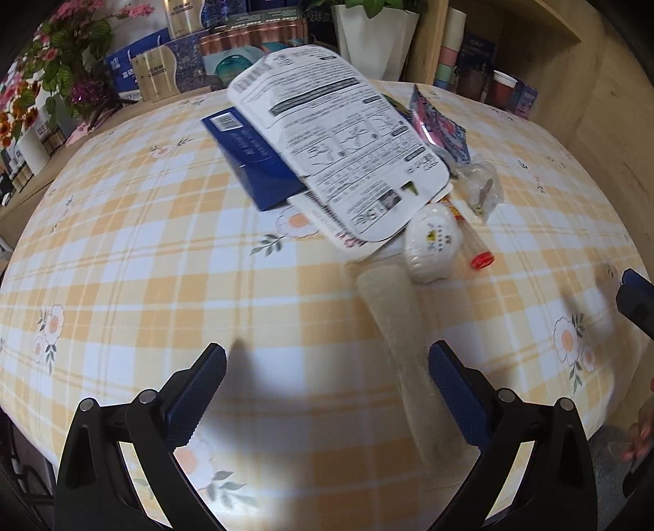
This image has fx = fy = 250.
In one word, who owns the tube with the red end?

Unknown

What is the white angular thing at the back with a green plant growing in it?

A plant pot

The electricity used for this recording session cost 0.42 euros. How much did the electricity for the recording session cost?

0.42 euros

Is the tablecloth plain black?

No, it has a yellow and white checked pattern with flowers.

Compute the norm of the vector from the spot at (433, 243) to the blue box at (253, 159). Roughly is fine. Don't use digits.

One hundred twenty-two millimetres.

